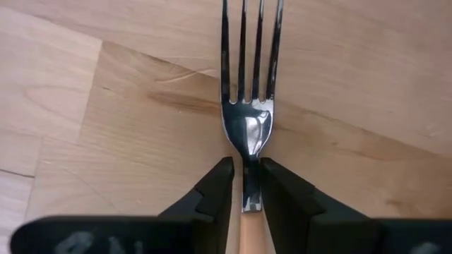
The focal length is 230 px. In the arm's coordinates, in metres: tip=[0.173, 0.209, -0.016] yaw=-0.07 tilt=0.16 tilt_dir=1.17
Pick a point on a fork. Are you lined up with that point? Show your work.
Fork: at (248, 106)
Going straight down, the gripper lands at: (248, 166)
Offset right in the image ≈ -0.001 m
Offset up in the image ≈ 0.029 m
Image right, in the arm's axes = (cos(yaw), sin(yaw)) = (cos(-0.07), sin(-0.07)) = (0.998, -0.070)
Image up, in the arm's axes = (-sin(yaw), cos(yaw)) = (0.070, 0.998)
Move = offset right × image right + offset up × image up = -0.001 × (0.998, -0.070) + 0.029 × (0.070, 0.998) = (0.001, 0.029) m
New position = tip + move = (0.173, 0.209) + (0.001, 0.029) = (0.174, 0.238) m
Distance to move = √(0.001² + 0.029²) = 0.029 m
Lined up (within 0.02 m)? 0.029 ≥ 0.02, so no
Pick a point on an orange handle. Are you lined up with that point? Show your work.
Orange handle: at (251, 236)
Going straight down, the gripper lands at: (248, 166)
Offset right in the image ≈ 0.002 m
Offset up in the image ≈ -0.036 m
Image right, in the arm's axes = (cos(yaw), sin(yaw)) = (cos(-0.07), sin(-0.07)) = (0.998, -0.070)
Image up, in the arm's axes = (-sin(yaw), cos(yaw)) = (0.070, 0.998)
Move = offset right × image right + offset up × image up = 0.002 × (0.998, -0.070) + (-0.036) × (0.070, 0.998) = (-0.001, -0.036) m
New position = tip + move = (0.173, 0.209) + (-0.001, -0.036) = (0.172, 0.173) m
Distance to move = √((-0.001)² + (-0.036)²) = 0.036 m
Lined up (within 0.02 m)? 0.036 ≥ 0.02, so no
